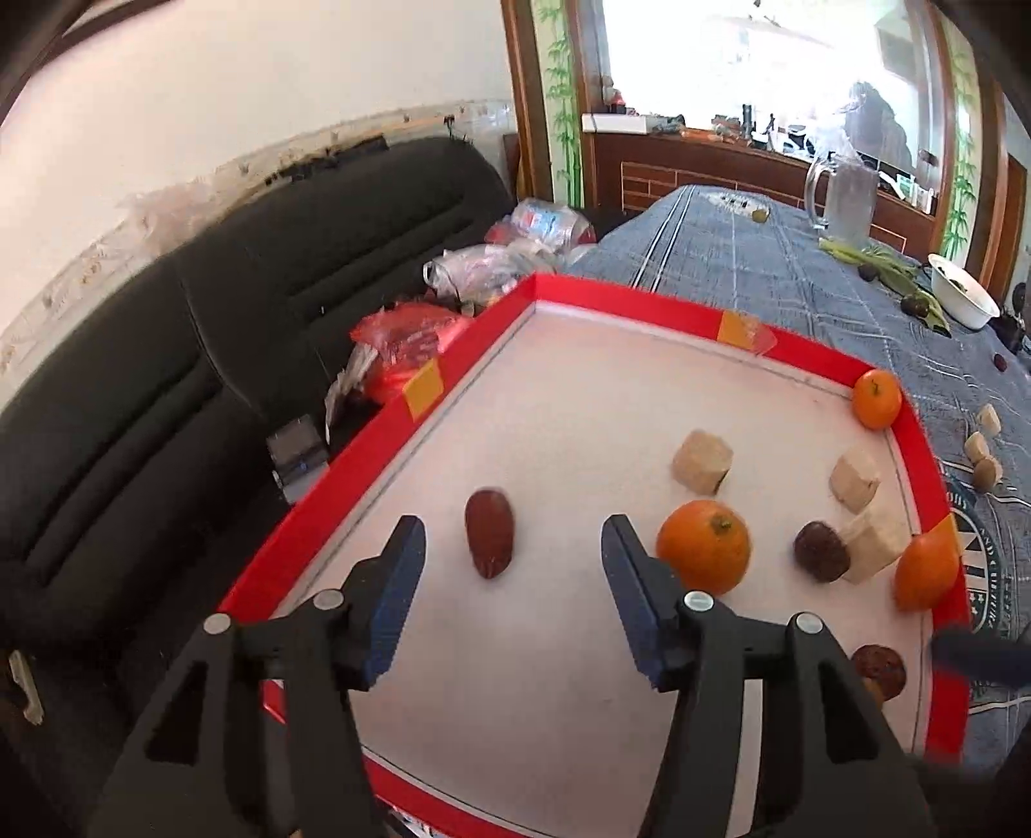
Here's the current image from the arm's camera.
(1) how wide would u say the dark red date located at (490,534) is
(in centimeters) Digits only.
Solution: 1.6
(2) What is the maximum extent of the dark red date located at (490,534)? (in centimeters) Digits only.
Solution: 3.1
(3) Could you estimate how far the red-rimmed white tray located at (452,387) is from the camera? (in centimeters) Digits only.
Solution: 19.1
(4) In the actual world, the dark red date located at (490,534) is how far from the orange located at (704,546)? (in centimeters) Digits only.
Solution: 6.8
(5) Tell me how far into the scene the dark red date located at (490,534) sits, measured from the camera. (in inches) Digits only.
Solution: 5.0
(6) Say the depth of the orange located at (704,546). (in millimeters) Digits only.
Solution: 102
